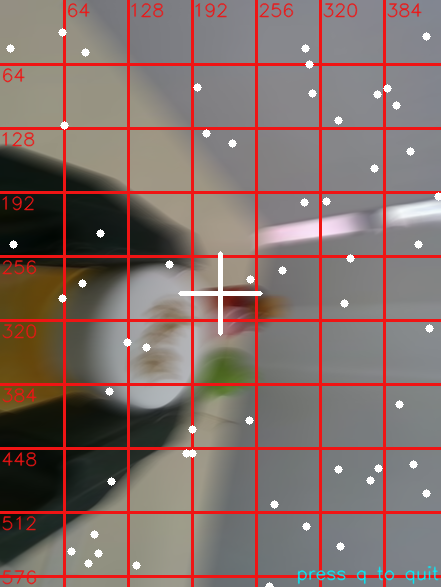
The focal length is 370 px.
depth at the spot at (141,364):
0.071 metres
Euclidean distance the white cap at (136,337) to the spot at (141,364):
0.005 metres
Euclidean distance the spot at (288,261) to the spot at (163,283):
0.849 metres
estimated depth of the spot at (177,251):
0.082 metres
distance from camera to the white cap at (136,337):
0.070 metres
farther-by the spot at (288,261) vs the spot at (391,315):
0.157 metres
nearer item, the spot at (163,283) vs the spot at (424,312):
the spot at (163,283)
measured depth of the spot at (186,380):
0.080 metres
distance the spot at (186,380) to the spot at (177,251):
0.029 metres
